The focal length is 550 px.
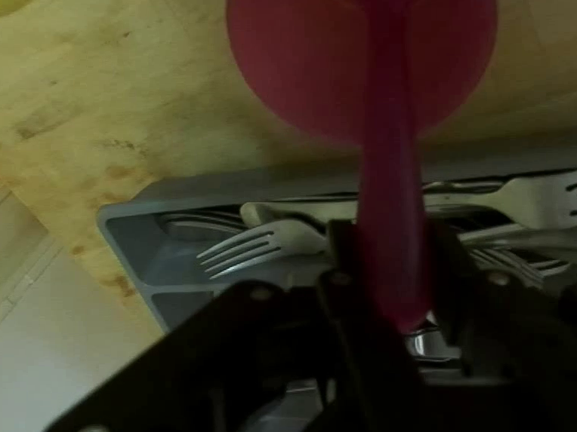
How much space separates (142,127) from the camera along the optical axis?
12.12 inches

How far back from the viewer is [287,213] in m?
0.29

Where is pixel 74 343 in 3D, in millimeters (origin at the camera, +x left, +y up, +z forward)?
(663, -395, 1724)

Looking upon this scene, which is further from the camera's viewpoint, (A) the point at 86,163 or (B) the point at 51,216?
(B) the point at 51,216

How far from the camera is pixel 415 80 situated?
173 millimetres

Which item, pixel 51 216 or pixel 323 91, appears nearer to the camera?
pixel 323 91

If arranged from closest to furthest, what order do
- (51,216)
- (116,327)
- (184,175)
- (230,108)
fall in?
(230,108), (184,175), (51,216), (116,327)

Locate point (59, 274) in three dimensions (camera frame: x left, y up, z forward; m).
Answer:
(0.730, -0.185, 1.765)

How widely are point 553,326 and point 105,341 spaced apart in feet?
6.26

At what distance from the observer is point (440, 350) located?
32.6cm

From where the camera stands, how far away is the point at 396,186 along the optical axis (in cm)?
16.0

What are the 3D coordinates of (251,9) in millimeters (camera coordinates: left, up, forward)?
(12, 67, 177)

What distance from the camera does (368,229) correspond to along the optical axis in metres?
0.16

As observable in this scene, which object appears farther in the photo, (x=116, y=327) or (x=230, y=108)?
(x=116, y=327)

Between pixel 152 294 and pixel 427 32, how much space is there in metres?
0.23

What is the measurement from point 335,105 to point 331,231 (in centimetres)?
4.6

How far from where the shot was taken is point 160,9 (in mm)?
259

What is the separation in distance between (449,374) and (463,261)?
0.22 m

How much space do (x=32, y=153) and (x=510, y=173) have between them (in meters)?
0.28

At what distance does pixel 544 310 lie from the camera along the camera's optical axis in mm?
113

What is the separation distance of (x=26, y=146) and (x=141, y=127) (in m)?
0.09

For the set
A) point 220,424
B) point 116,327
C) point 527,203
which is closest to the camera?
point 220,424

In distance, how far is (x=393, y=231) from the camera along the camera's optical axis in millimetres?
156
